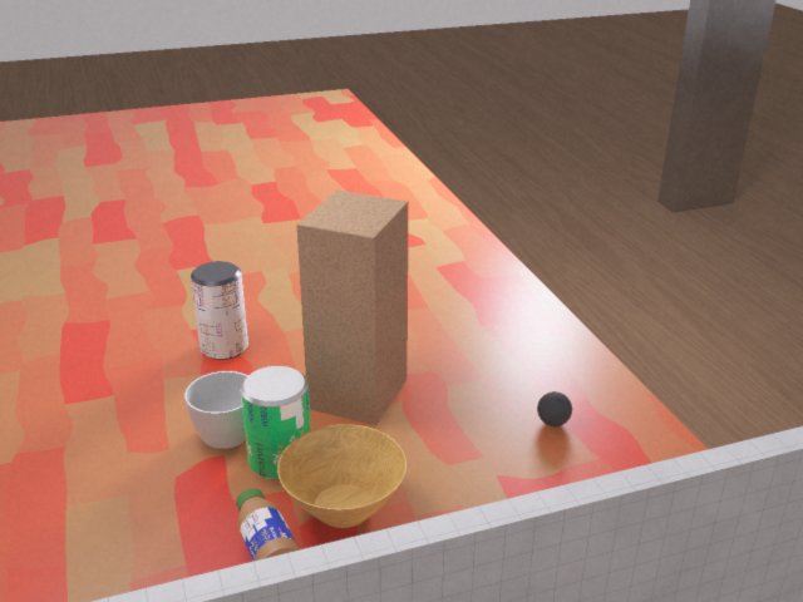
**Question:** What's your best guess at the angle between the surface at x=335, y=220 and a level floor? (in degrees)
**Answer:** 0

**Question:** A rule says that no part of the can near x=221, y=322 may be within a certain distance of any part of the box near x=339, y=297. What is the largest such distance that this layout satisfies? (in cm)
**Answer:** 13.7

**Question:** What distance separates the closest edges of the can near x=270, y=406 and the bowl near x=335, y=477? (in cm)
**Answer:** 0.6

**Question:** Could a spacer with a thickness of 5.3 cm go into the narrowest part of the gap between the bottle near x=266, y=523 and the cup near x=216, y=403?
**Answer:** Yes.

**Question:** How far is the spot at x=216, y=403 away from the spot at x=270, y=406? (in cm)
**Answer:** 16.9

